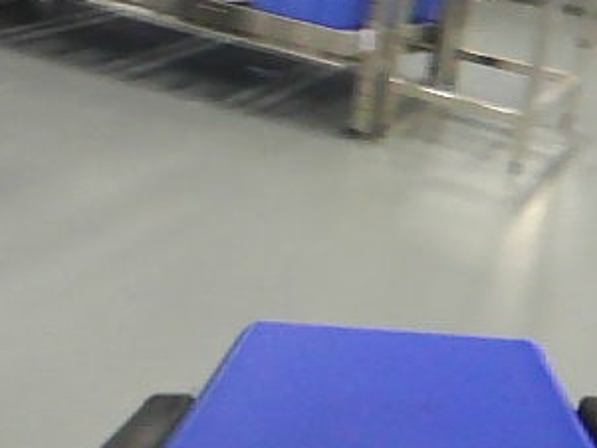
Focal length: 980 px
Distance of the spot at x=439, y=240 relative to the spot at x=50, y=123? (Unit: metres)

1.24

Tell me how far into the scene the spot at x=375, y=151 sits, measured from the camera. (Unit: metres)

3.02

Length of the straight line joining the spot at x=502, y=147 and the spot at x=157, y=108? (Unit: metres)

1.12

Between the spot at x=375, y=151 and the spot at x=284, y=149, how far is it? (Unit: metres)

0.28

